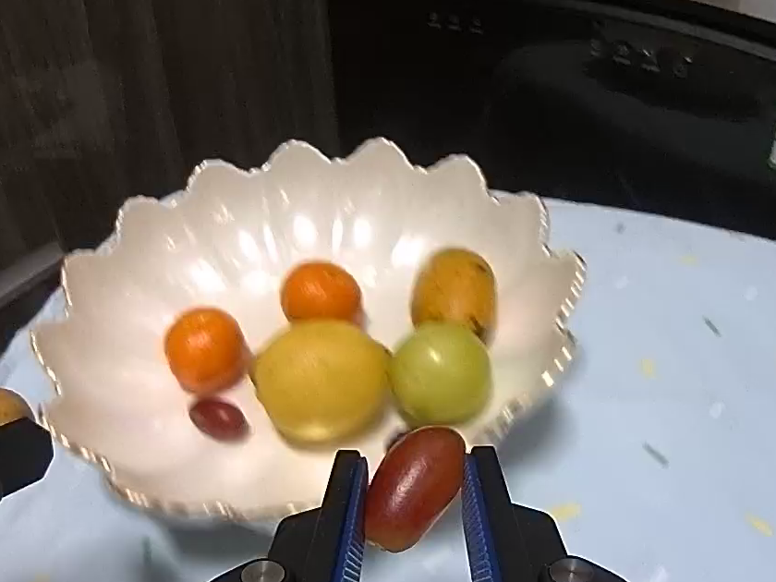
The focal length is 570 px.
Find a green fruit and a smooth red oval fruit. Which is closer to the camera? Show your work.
Green fruit: at (438, 369), depth ≈ 25.4 cm
Smooth red oval fruit: at (422, 469), depth ≈ 11.4 cm
Comparison: 11.4 < 25.4
Closer: smooth red oval fruit
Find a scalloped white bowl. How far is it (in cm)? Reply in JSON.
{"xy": [222, 244], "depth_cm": 36.0}
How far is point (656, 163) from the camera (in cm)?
48.8
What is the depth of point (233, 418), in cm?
26.4
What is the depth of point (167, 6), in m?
0.518
